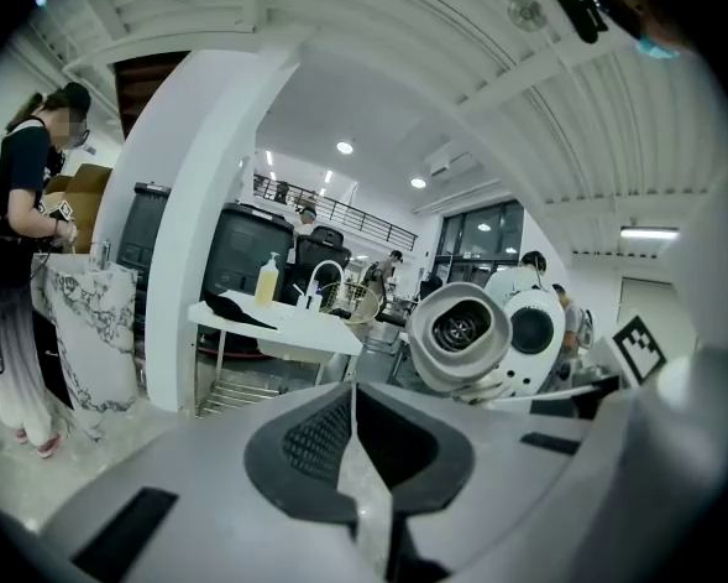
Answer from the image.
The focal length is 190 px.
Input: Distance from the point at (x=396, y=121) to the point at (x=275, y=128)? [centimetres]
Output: 362.5
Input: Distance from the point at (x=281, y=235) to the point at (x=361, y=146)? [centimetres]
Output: 571.5
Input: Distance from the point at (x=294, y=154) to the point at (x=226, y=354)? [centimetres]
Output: 681.2
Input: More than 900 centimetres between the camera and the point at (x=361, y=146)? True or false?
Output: false
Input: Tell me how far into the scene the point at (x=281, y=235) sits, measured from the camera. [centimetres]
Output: 121.1
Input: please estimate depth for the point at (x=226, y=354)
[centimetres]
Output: 102.7
